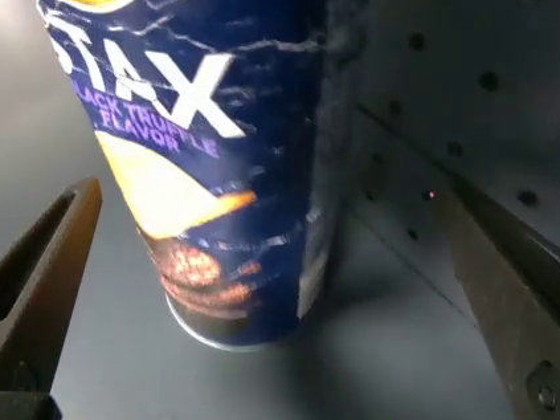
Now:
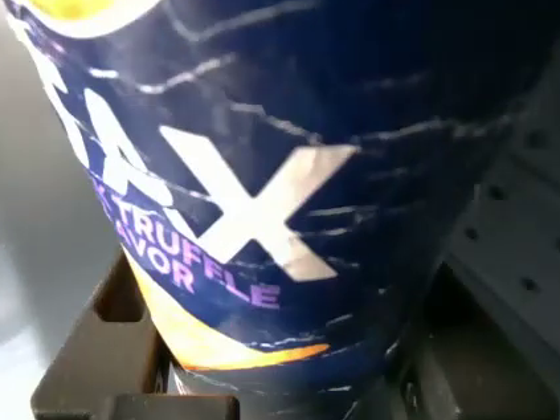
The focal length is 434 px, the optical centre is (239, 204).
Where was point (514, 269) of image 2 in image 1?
[401, 223]
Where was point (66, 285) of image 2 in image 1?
hidden
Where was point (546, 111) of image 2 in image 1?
[398, 84]
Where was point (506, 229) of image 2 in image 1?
[390, 189]
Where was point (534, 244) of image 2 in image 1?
[410, 199]
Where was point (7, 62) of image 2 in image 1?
out of view
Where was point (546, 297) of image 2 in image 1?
[425, 245]
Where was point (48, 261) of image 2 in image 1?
[3, 239]
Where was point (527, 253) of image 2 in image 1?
[407, 208]
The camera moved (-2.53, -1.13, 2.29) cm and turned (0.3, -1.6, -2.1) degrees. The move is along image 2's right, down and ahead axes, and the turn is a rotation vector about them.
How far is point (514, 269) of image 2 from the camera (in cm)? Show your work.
Match in image 1: (401, 223)
Lens distortion: small
Without the rotation = (401, 223) rotated by (-0.3, 1.6, 2.1) degrees = (414, 232)
Disparity in x = 414 - 514 = -100 px
Pixels from centre = 414 - 239 = 175 px
Depth = (focal length * move right - pixels from centre * move ahead) / disparity = (434 * (-2.53) - 175 * 2.29) / (-100) = (-1098.02 - 400.75) / (-100) = -1498.77 / (-100) = 15.0 cm
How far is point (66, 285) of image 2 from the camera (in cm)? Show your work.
Match in image 1: hidden, so can't triangulate
Depth: about 18.1 cm
